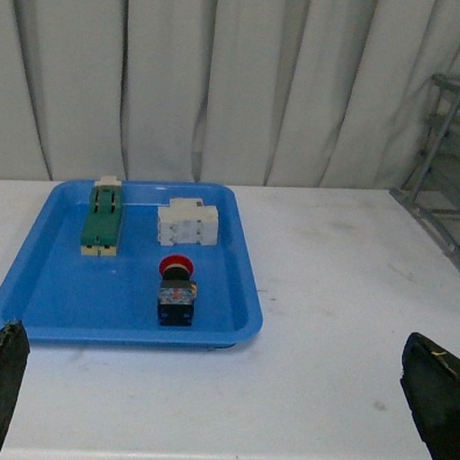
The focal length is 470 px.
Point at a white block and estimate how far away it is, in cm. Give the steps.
Position in the image: (188, 224)
Edges: (158, 221), (217, 221)
Size in the image = 217 - 158 = 59 px
Actual size ~ 7.3 cm
Depth = focal length * actual size / size in the image = 470 * 7.3 / 59 = 58.2 cm
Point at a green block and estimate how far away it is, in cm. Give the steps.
Position in the image: (103, 218)
Edges: (87, 214), (121, 219)
Size in the image = sqrt((121 - 87)**2 + (219 - 214)**2) = 34 px
Actual size ~ 4.6 cm
Depth = focal length * actual size / size in the image = 470 * 4.6 / 34 = 63.6 cm
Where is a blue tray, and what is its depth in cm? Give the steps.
Position in the image: (44, 294)
Edges: (16, 258), (250, 267)
Size in the image = sqrt((250 - 16)**2 + (267 - 258)**2) = 234 px
Actual size ~ 26.0 cm
Depth = focal length * actual size / size in the image = 470 * 26.0 / 234 = 52.2 cm
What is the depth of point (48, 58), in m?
0.615
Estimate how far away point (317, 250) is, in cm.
59.1
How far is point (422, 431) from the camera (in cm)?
9.1
